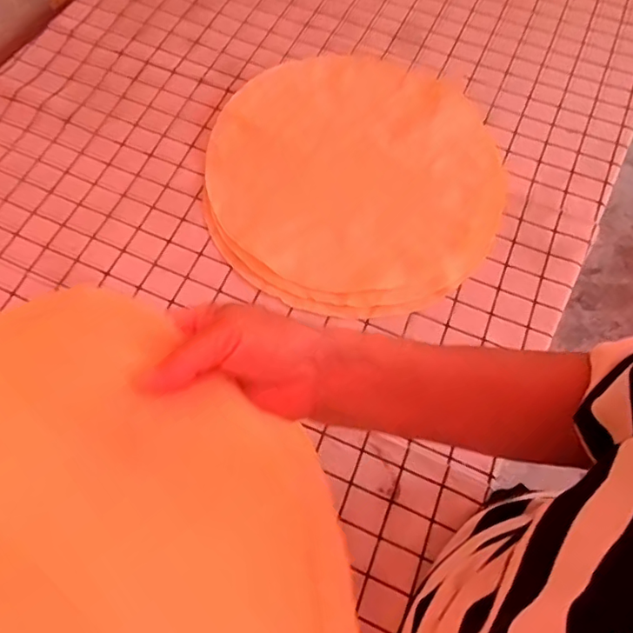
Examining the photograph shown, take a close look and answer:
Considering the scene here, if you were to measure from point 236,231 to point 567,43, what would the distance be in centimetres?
56.7

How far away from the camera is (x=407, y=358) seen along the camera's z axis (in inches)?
13.01

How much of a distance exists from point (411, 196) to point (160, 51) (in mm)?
412

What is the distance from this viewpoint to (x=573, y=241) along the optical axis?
0.652m

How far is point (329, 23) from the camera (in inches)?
31.26

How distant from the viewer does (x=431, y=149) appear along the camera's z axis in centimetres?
69.2

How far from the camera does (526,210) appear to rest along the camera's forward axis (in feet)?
2.197

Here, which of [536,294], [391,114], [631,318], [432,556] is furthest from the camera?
[631,318]

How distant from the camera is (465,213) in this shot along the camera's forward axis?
2.151ft

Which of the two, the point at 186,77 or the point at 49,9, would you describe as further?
the point at 49,9

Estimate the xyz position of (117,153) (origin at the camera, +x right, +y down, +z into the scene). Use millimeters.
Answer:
(-252, -207, 693)

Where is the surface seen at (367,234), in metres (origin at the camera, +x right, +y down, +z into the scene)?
(0.060, -0.096, 0.640)

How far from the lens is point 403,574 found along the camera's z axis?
49.6 cm

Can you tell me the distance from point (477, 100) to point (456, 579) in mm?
611

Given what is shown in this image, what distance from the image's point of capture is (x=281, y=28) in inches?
30.83

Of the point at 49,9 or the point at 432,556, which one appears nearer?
the point at 432,556

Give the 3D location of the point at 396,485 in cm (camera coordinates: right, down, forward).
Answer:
(7.8, 16.4, 52.8)

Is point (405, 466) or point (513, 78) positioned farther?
point (513, 78)

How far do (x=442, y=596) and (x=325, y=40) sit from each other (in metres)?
0.714

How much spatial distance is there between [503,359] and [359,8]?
0.667 meters

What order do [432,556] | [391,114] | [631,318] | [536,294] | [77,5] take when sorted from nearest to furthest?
[432,556] → [536,294] → [391,114] → [77,5] → [631,318]

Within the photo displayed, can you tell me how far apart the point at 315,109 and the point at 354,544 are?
1.726 feet

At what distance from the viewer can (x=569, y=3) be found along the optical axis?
0.826 metres
